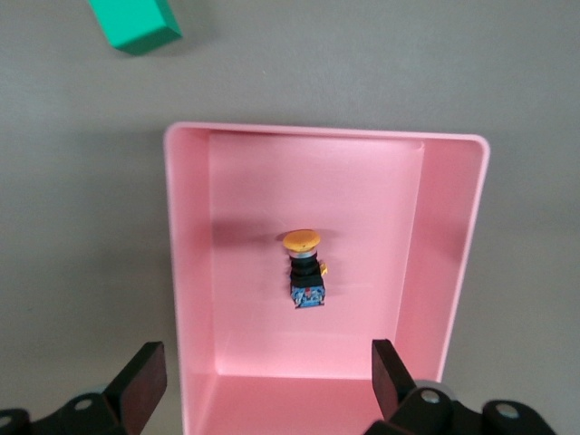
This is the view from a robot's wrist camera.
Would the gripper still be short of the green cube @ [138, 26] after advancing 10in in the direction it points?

No.

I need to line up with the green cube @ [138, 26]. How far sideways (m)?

0.116m left.

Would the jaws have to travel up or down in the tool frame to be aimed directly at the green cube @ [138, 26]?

Up.

